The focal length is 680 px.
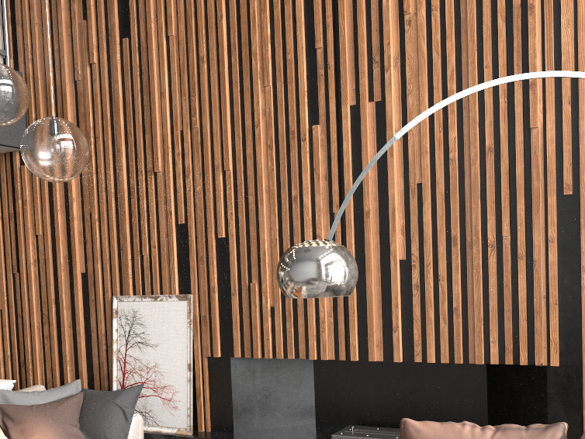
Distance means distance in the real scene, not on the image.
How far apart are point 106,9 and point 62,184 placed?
1346mm

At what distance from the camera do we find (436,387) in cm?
446

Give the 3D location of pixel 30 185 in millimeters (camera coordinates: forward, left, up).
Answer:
(5668, 2102, 257)

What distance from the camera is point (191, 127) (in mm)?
4953

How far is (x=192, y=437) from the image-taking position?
4.64 metres

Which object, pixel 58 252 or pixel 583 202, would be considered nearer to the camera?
pixel 583 202

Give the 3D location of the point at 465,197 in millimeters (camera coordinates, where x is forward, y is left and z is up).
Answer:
(3987, -1017, 129)

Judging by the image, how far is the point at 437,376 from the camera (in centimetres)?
446

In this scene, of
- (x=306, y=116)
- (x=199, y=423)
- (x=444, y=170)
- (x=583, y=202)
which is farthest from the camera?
(x=199, y=423)

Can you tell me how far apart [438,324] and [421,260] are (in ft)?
1.33

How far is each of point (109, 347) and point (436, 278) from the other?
2.63 meters

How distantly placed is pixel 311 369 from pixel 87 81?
9.00 ft

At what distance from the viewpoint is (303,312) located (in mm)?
4461

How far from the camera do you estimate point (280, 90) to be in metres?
4.61

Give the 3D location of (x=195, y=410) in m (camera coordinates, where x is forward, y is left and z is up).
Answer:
(4.84, 0.70, -1.38)

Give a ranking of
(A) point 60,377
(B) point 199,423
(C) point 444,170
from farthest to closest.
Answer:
(A) point 60,377, (B) point 199,423, (C) point 444,170

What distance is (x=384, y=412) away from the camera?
182 inches

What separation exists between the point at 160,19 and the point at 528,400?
3.60 m

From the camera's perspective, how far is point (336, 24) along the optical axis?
14.6ft

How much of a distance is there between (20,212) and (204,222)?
1788 millimetres

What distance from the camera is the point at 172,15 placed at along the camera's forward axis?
5.04 meters

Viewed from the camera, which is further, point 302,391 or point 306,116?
point 302,391

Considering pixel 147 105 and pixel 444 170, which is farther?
pixel 147 105
